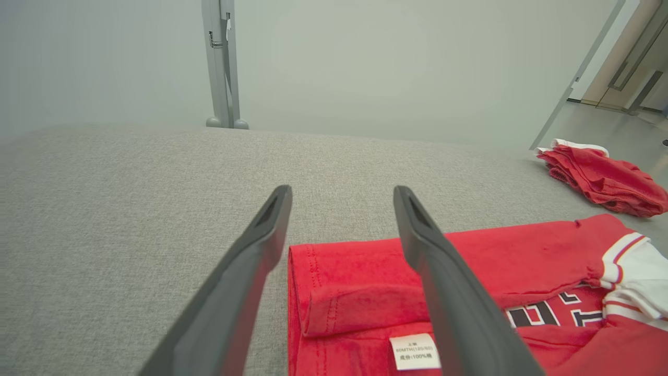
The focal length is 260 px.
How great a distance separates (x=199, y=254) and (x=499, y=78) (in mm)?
799

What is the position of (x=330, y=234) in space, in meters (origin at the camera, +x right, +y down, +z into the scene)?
(-0.002, 0.051, 0.231)

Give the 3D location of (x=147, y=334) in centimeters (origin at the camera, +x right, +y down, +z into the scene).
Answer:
(-11.5, 9.7, 15.2)

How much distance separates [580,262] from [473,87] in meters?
0.57

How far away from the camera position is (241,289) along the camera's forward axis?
63 mm

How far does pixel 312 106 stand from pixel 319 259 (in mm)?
547

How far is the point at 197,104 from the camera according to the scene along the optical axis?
2.035ft

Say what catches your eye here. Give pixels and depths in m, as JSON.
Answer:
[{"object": "white label", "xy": [415, 352], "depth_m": 0.139}]

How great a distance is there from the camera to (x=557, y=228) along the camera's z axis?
0.847ft

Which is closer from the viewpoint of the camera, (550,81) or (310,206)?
(310,206)

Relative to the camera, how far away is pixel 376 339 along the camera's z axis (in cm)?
15.7

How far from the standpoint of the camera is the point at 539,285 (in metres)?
0.21

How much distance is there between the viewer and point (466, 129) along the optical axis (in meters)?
0.75

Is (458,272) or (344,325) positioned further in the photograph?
(344,325)

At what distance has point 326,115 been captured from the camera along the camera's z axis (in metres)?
0.69

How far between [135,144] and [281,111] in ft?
1.30

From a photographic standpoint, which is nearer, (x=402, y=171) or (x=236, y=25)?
(x=402, y=171)

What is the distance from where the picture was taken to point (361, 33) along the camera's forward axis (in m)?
0.58
